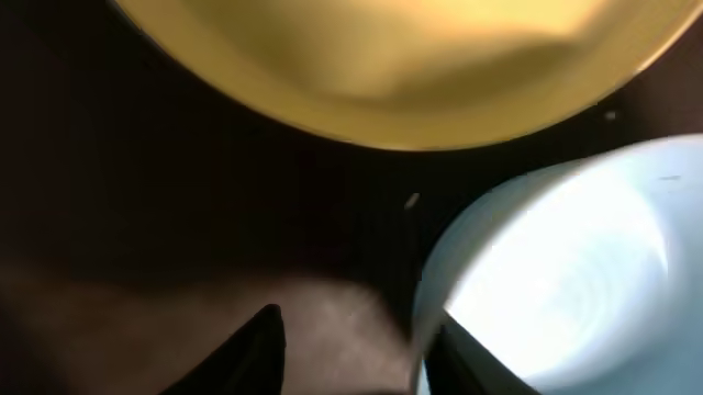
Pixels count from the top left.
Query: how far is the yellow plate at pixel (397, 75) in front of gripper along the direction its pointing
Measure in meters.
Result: 0.039 meters
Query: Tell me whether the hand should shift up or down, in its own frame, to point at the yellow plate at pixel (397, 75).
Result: up
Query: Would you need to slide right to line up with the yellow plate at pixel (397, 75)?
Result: yes
